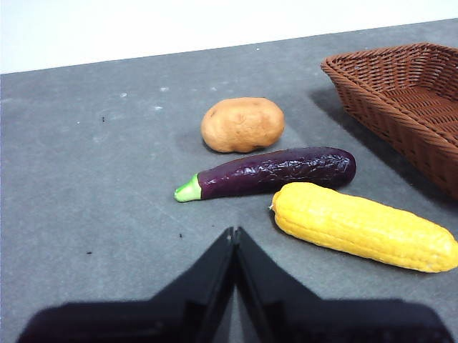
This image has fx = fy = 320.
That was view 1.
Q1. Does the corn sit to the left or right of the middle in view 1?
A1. right

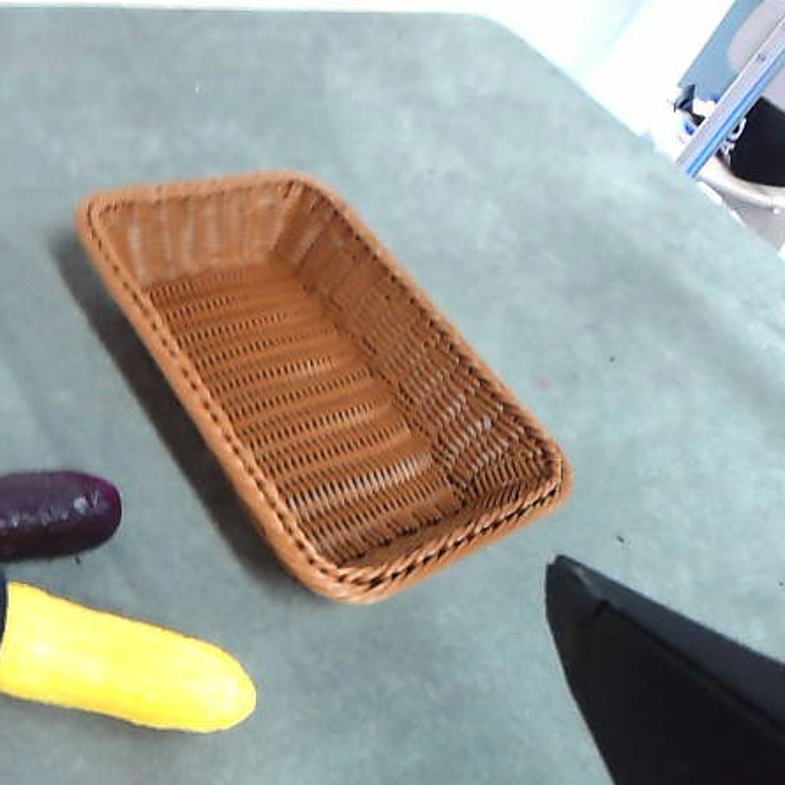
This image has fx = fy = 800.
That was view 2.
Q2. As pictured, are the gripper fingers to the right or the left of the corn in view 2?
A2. right

